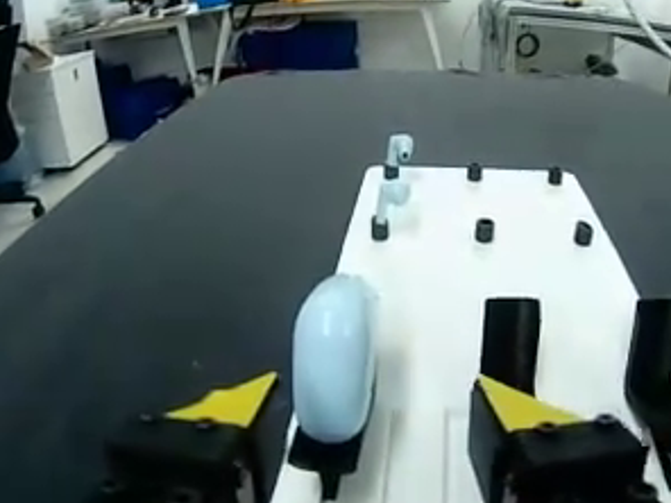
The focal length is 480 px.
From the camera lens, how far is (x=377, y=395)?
0.18 m

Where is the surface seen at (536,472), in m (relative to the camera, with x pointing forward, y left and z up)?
(0.067, -0.031, -0.037)

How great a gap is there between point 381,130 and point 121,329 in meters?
0.32

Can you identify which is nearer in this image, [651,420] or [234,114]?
[651,420]

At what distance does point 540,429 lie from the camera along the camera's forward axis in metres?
0.08

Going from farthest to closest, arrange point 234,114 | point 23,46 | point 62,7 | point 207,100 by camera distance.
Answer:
point 62,7, point 23,46, point 207,100, point 234,114

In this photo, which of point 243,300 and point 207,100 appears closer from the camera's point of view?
point 243,300

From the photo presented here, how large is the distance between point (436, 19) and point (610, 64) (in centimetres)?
118.1

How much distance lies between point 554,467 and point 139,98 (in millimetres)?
3036

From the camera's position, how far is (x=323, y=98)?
56.4 cm

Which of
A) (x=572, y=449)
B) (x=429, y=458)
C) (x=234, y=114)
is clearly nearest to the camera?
(x=572, y=449)

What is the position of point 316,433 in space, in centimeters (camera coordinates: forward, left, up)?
(13.6, 0.7, -5.5)

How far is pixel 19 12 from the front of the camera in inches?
99.11

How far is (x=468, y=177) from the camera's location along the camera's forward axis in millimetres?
331

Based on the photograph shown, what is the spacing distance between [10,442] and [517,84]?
0.65m

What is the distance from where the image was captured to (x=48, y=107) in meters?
2.24

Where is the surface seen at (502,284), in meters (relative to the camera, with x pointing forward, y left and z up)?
(0.232, -0.084, -0.018)

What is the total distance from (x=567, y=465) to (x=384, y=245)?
20.9 centimetres

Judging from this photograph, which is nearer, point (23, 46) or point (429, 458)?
point (429, 458)

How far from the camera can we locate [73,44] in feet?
9.39

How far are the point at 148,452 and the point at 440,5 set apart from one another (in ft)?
10.11

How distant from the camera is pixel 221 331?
0.23 meters

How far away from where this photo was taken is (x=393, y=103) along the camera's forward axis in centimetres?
52.7
